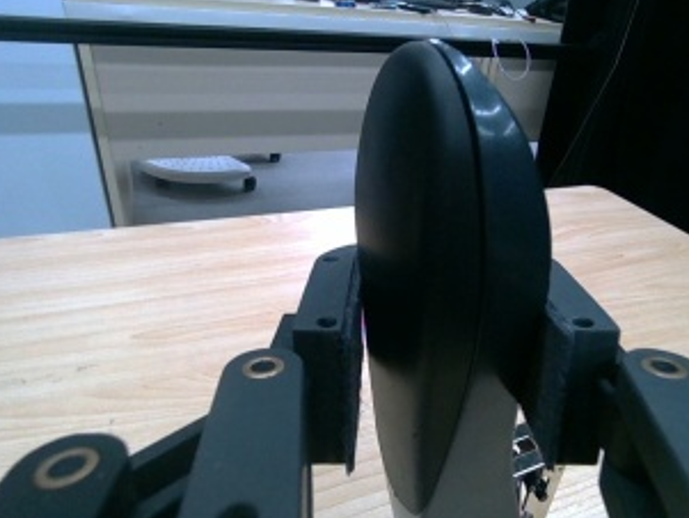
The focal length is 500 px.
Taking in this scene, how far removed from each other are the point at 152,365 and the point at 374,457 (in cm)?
17.1

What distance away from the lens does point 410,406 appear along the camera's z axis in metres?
0.085

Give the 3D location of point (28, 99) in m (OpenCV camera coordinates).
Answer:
(-0.750, -0.380, 1.236)

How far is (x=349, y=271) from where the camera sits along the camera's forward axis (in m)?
0.100

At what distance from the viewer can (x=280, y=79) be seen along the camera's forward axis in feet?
4.789

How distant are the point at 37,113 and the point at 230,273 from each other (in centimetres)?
107.8

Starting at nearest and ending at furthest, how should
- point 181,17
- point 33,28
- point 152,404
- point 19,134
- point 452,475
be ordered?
point 452,475 → point 152,404 → point 33,28 → point 181,17 → point 19,134

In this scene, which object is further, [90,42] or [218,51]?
[218,51]

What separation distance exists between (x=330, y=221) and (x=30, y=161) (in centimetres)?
108.6

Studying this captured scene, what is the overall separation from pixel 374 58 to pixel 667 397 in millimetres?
1571

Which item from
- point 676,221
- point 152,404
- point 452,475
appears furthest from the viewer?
point 676,221

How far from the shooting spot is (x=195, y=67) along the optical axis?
136.0 centimetres

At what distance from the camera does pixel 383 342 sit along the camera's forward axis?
0.304 feet

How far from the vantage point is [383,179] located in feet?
0.292

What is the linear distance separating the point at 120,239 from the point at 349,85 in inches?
46.10

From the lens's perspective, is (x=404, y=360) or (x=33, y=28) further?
(x=33, y=28)

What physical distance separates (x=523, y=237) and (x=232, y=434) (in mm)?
50

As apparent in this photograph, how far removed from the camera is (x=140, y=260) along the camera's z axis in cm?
47.9

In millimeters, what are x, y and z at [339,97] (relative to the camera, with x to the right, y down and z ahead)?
(-11, -502, 1551)

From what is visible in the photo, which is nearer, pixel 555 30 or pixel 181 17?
pixel 181 17

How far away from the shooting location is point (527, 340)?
8.1 cm

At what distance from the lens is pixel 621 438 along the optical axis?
67mm

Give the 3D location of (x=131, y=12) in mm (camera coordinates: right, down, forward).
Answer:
(-479, -557, 1155)
